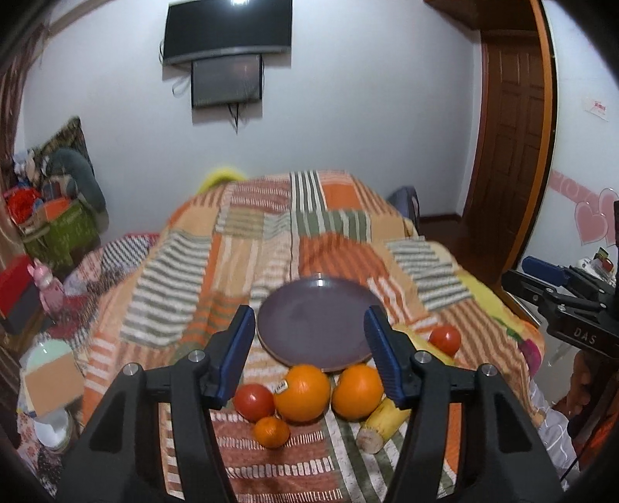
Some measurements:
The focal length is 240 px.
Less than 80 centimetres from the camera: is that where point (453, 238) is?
no
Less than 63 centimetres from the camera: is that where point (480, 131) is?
no
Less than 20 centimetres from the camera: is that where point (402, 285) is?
no
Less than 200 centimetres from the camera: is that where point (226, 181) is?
yes
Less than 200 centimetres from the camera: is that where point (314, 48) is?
yes
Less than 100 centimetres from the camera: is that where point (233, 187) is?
yes
